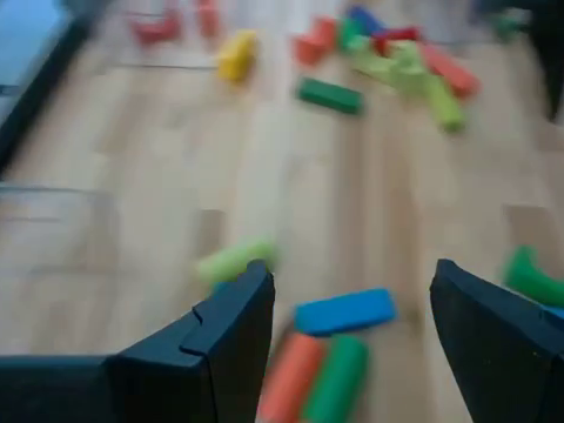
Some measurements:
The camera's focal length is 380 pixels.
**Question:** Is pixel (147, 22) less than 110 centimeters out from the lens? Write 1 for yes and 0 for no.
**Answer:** 1

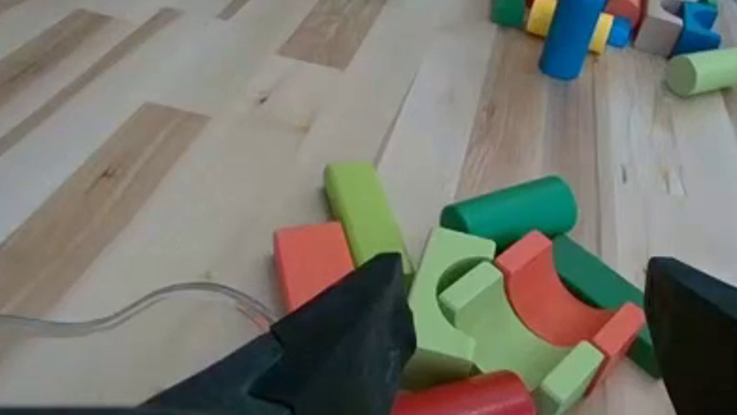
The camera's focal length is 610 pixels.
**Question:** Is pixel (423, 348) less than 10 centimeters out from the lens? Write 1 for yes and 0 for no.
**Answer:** 0

